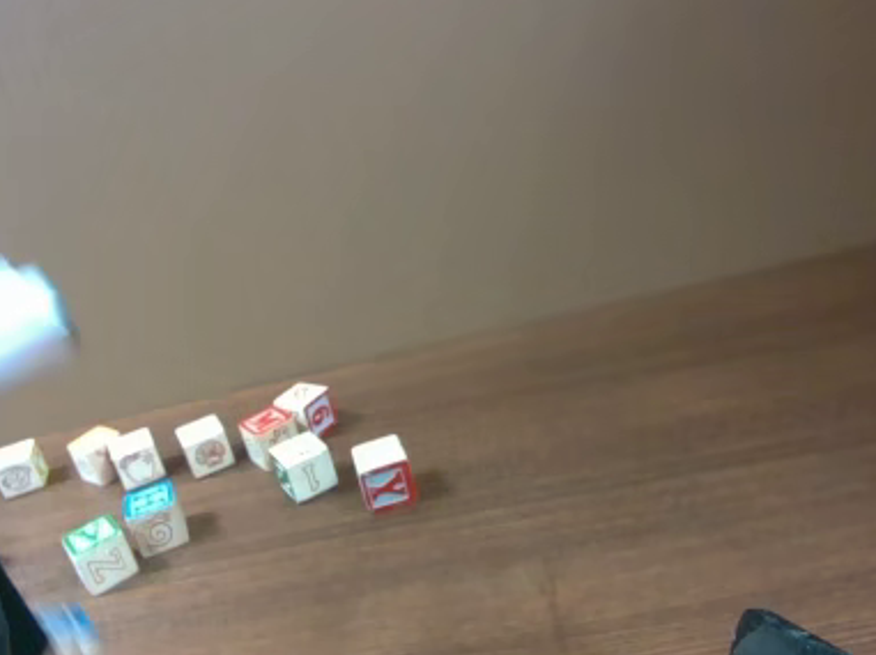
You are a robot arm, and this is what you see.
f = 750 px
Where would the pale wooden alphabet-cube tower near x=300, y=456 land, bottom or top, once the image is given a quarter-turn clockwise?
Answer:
top
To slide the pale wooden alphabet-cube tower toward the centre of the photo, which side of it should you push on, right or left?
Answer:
left
